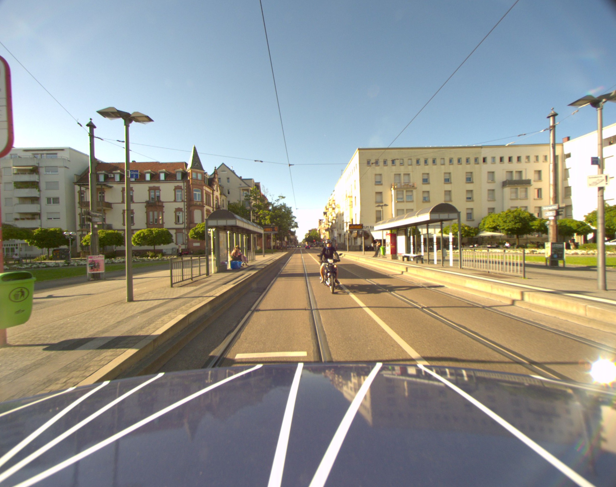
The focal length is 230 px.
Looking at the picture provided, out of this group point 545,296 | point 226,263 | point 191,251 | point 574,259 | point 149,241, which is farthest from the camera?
point 191,251

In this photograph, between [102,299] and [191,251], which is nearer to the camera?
[102,299]

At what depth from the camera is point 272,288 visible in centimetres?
929

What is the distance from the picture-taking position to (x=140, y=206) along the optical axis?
136 ft

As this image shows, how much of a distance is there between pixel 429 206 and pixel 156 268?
1677 inches

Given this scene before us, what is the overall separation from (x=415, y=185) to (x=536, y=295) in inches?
1585

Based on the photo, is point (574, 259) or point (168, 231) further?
point (168, 231)

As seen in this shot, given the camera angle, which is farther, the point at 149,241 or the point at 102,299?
the point at 149,241

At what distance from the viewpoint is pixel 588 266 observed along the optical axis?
1286 centimetres

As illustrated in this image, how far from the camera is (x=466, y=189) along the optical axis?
140ft

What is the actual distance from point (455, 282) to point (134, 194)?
5056cm

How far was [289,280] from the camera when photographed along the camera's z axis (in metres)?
11.0

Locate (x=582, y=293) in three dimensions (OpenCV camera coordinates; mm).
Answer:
(7136, 1293, 6252)

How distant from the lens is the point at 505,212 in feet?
122

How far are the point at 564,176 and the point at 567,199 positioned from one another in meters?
4.30

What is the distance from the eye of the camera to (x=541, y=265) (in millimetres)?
14277

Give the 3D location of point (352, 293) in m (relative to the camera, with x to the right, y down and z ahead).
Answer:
(1.45, 1.67, 7.76)

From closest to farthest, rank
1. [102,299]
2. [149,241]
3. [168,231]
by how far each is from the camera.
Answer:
[102,299] → [149,241] → [168,231]

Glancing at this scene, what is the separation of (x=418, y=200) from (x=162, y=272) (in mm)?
41143

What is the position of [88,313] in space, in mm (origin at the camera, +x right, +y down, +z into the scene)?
(-5172, 1638, 5266)

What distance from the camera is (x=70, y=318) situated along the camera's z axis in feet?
16.1

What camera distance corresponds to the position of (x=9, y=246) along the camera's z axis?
40.7 metres

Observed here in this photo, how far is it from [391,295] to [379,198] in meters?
37.8
